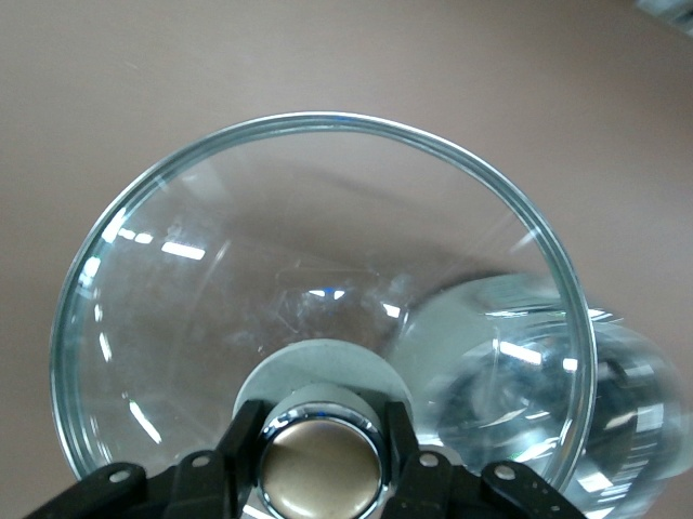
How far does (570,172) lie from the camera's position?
0.419 m

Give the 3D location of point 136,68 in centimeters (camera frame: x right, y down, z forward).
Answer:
(-18.3, -16.9, 35.8)

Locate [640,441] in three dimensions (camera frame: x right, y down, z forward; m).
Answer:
(0.256, 0.157, 0.367)

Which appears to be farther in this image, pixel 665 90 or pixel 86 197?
pixel 665 90

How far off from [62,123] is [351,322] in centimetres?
30.8

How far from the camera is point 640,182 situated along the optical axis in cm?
42.9

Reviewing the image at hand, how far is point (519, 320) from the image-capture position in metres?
0.330

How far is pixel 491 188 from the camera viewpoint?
19.0 centimetres

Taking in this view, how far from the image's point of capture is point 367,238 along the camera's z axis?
400mm

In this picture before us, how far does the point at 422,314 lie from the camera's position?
384 mm

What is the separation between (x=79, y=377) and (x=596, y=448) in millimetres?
402

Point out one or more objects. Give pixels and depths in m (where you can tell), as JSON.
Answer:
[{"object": "brass-coloured knob", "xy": [322, 467], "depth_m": 0.128}, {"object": "clear lid", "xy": [313, 292]}]

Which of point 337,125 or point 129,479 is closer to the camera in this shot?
point 129,479

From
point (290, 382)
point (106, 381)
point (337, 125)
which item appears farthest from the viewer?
point (106, 381)

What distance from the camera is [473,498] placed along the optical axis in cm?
10.5

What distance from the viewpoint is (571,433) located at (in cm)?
19.6

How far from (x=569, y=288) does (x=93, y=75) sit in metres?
0.400

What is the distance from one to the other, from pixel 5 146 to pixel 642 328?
0.666m
